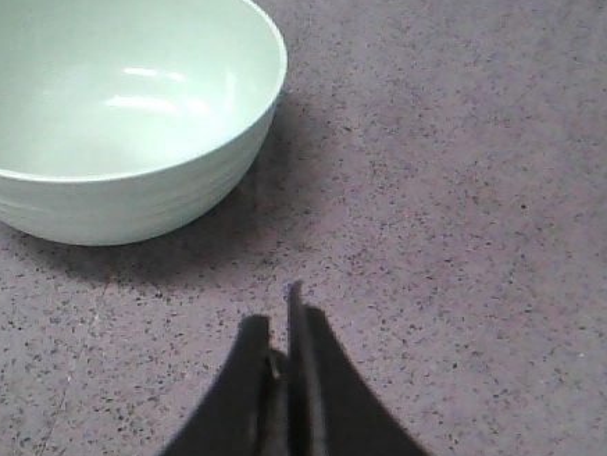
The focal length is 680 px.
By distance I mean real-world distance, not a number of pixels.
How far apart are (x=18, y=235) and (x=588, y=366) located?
1.028 feet

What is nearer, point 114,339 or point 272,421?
point 272,421

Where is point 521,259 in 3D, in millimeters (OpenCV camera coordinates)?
(126, 18, 408)

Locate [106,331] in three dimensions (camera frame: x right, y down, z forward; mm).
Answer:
(-100, 52, 349)

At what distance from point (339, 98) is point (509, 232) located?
0.16m

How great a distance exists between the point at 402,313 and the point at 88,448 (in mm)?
170

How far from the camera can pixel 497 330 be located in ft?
1.22

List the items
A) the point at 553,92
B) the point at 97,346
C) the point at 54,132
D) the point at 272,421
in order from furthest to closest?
the point at 553,92
the point at 54,132
the point at 97,346
the point at 272,421

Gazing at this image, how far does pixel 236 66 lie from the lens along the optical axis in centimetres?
41.9

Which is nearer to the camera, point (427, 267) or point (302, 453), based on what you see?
point (302, 453)

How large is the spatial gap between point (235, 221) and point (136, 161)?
75mm

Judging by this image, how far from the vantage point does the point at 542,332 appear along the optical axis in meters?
0.37

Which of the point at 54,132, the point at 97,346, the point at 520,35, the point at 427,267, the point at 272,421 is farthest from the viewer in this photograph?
the point at 520,35

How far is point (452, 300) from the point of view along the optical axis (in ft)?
1.26

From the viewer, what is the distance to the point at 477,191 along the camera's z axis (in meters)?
0.44

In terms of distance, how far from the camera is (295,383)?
9.5 centimetres

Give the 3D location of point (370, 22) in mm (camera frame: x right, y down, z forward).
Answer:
(57, -173, 572)

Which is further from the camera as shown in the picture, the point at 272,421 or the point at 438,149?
the point at 438,149

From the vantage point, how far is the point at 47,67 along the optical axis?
425 mm

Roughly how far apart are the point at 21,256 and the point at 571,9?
1.663 feet

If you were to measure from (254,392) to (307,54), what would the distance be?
472 millimetres

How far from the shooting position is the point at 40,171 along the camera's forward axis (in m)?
0.40

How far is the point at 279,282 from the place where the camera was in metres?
0.38
